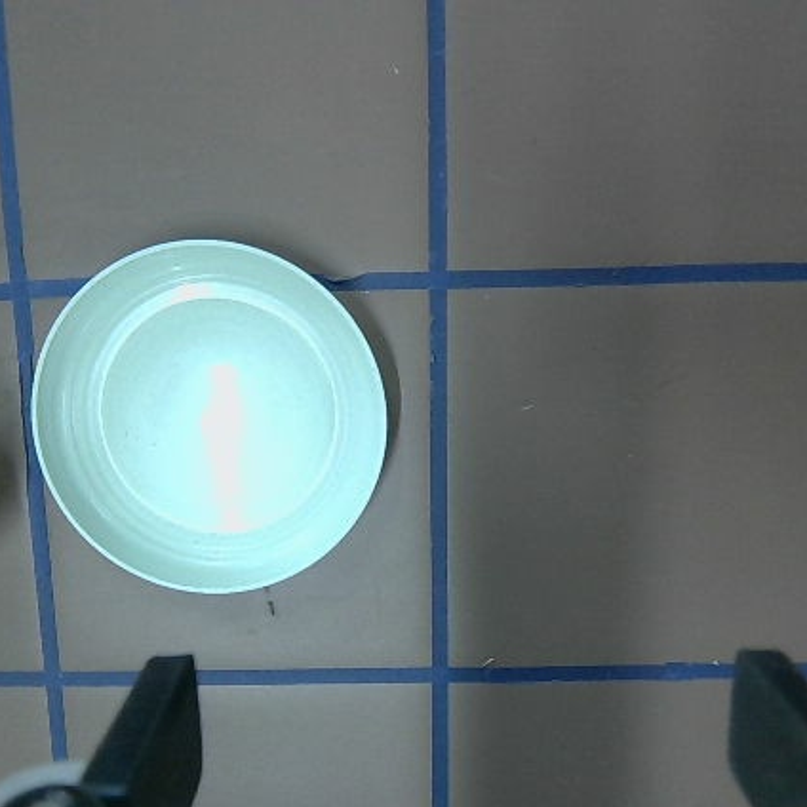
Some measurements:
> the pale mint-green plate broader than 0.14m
Yep
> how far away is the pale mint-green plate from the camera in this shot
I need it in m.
About 0.509m
